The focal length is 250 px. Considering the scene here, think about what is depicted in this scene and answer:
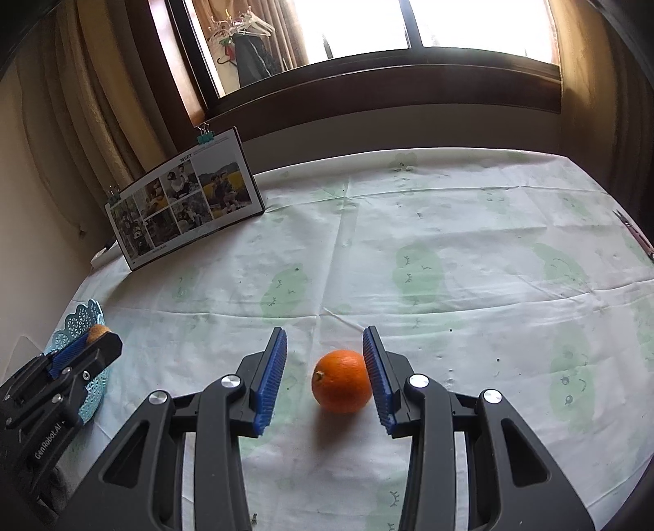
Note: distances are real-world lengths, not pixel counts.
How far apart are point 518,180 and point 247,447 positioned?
0.43 meters

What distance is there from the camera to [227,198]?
1.163 feet

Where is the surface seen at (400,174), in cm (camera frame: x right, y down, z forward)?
(11.1, -14.1, 34.1)

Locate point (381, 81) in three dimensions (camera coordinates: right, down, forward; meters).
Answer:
(0.145, -0.484, 0.500)

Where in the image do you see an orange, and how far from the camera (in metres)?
(341, 380), 0.125 metres

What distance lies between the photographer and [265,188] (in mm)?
421

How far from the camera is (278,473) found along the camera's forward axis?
117mm

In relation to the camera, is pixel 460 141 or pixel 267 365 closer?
pixel 267 365

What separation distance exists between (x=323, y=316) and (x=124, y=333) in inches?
11.10

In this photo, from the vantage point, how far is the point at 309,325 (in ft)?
0.65

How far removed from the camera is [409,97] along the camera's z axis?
1.693 ft

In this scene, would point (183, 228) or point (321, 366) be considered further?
point (183, 228)

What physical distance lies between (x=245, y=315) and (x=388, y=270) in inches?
5.39

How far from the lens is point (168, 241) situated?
36.7 centimetres

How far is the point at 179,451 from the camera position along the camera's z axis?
0.185 feet

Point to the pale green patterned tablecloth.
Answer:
(449,286)

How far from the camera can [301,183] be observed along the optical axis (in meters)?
0.40

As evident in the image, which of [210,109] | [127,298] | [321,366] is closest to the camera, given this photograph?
[321,366]

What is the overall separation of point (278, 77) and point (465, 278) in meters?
0.79

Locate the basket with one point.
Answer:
[86,316]
